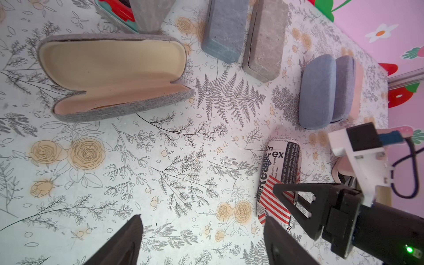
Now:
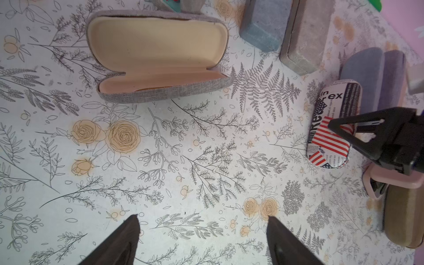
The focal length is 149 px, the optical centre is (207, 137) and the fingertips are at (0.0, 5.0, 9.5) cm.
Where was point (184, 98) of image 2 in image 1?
[149, 112]
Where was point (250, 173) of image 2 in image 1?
[222, 178]
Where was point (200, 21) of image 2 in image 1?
[155, 40]
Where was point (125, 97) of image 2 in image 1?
[80, 116]
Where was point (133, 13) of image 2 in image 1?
[84, 36]
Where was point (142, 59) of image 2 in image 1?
[103, 77]
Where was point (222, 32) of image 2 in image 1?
[179, 49]
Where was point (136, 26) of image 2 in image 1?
[90, 48]
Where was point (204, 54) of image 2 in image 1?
[166, 69]
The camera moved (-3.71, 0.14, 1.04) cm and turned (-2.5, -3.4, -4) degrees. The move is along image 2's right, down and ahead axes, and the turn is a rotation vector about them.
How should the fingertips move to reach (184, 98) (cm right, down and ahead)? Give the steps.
In image 1: (149, 112)
Lens distortion: small
Without the rotation = (149, 112) rotated by (2.5, 3.4, 4) degrees = (161, 102)
Shift in x = 161 - 184 = -23 px
Pixels from centre = 161 - 207 = -46 px
Depth = (focal length · move right - pixels from centre · move ahead) / shift = (149 · (-3.71) - (-46) · 1.04) / (-23) = (-552.79 - (-47.84)) / (-23) = -504.95 / (-23) = 22.0 cm
Right of the camera ≈ -3.4 cm
Down from the camera ≈ -5.3 cm
From the fingertips = (right, down, depth) - fingertips = (-3.4, -5.3, 22.0) - (0.0, 5.0, 9.5) = (-3.4, -10.3, 12.5) cm
Would closing now pinch that exact spot? no
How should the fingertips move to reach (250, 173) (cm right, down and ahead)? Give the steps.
In image 1: (222, 178)
Lens distortion: small
Without the rotation = (222, 178) rotated by (2.5, 3.4, 4) degrees = (228, 173)
Shift in x = 228 - 250 = -22 px
Pixels from centre = 228 - 207 = 21 px
Depth = (focal length · move right - pixels from centre · move ahead) / shift = (149 · (-3.71) - 21 · 1.04) / (-22) = (-552.79 - 21.84) / (-22) = -574.63 / (-22) = 26.1 cm
Right of the camera ≈ 7.7 cm
Down from the camera ≈ 6.0 cm
From the fingertips = (right, down, depth) - fingertips = (7.7, 6.0, 26.1) - (0.0, 5.0, 9.5) = (7.7, 1.0, 16.6) cm
Would closing now pinch that exact spot? no
